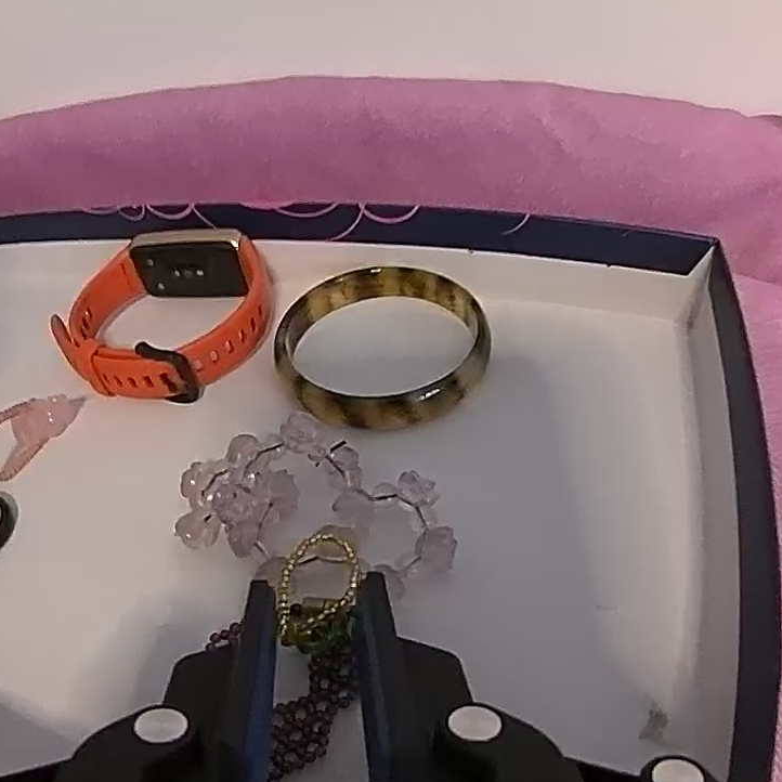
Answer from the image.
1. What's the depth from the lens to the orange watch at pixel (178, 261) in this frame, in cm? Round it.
22 cm
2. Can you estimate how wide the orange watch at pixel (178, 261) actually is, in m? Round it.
0.07 m
